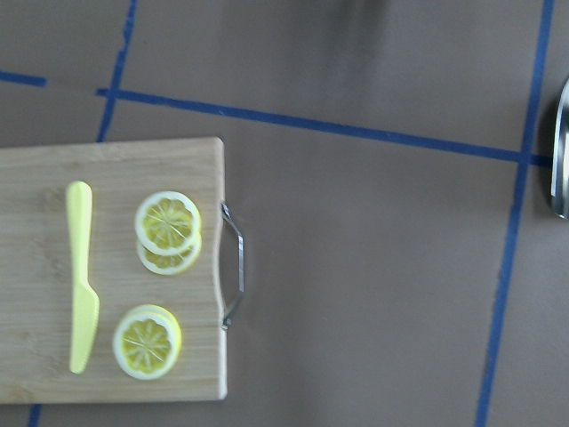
### Need depth of the spot at pixel (484, 244) from the camera. Measure in cm. Tell me briefly.
The spot at pixel (484, 244) sits about 37.7 centimeters away.

### Find the distance between the spot at pixel (97, 270) and the camera. Measure in cm. Tell me briefly.
It's about 37.9 centimeters away.

### The spot at pixel (274, 166) — depth, in cm? Tell me briefly.
It's 39.5 centimeters away.

